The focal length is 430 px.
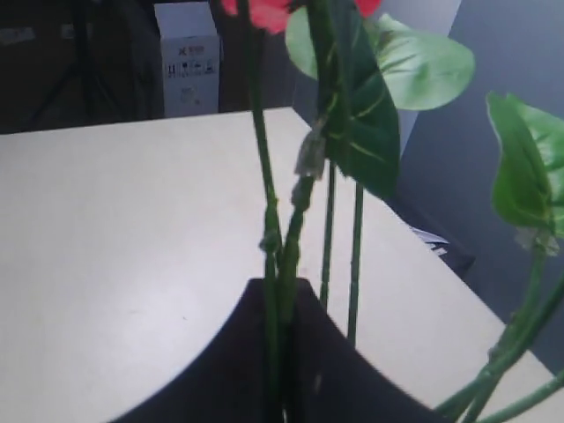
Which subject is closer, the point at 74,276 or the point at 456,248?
the point at 74,276

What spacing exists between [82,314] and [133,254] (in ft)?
0.305

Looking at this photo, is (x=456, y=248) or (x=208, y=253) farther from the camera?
(x=456, y=248)

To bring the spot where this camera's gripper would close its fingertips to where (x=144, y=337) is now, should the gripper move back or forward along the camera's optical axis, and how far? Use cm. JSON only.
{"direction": "forward", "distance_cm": 31.8}

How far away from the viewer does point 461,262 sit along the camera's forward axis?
2.832 ft

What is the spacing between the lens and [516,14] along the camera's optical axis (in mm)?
723

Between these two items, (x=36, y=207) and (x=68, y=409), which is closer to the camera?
(x=68, y=409)

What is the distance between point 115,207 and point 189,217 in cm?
9.8

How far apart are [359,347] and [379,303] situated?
0.071 m

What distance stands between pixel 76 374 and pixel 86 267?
0.427ft

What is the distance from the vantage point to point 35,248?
50.9 centimetres

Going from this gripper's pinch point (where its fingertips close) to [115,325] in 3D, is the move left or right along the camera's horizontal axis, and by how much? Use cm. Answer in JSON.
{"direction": "left", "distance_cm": 16.7}

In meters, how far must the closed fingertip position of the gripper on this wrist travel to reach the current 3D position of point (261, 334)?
0.035

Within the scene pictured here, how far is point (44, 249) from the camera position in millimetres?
509

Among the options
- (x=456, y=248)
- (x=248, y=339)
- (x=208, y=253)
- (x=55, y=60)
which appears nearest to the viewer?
(x=248, y=339)

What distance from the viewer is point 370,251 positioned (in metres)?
0.590

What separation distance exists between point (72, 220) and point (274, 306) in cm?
52.3

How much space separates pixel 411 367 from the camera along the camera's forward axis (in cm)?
45.9

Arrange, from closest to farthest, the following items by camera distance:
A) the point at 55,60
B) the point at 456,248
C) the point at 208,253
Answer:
the point at 208,253, the point at 456,248, the point at 55,60

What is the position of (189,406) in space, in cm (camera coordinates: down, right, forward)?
(3.1, -1.3, 6.3)

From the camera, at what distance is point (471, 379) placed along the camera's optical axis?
457 millimetres

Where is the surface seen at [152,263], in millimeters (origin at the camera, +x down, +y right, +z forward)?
(83, -152, 515)

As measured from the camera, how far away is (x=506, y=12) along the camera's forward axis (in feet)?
2.433

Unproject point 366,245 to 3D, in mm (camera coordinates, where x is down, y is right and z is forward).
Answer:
(73, 118, 599)

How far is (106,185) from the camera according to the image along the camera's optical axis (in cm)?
61.6

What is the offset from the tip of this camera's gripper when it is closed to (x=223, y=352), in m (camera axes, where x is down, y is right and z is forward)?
(-0.003, -0.010, -0.041)

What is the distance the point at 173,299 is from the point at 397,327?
25.5 cm
